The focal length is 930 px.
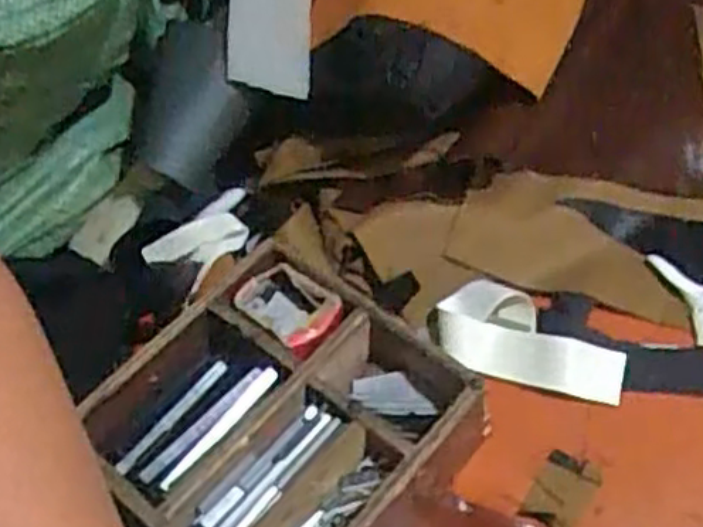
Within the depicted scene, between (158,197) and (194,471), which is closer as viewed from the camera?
(194,471)

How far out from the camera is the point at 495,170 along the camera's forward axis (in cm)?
81.0

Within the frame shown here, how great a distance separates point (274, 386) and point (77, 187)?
27.3 centimetres

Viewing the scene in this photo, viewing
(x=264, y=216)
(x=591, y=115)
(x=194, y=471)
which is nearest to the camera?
(x=194, y=471)

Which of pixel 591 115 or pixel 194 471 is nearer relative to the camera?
pixel 194 471

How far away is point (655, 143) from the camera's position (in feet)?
2.613

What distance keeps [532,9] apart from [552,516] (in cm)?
44.5

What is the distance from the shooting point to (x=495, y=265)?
78.0 centimetres

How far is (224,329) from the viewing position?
0.719 m

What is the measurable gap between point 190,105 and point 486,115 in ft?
0.884

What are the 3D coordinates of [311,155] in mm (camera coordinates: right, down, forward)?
(-35, -94, 802)

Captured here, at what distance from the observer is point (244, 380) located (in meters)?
0.704

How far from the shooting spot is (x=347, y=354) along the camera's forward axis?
26.82 inches

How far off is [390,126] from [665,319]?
10.98 inches

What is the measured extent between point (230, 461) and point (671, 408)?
13.21 inches

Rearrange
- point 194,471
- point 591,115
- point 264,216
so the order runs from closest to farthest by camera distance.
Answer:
point 194,471, point 591,115, point 264,216

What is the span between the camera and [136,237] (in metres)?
0.784

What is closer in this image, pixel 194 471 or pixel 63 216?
pixel 194 471

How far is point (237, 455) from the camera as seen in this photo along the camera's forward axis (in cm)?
65.8

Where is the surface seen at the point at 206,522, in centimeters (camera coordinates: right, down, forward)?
(-9.7, 17.3, 64.2)

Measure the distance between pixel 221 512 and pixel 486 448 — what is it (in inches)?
7.90

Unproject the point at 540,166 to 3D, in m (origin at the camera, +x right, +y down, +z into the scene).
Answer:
(0.167, -0.085, 0.805)

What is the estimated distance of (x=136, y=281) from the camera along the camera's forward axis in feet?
2.603
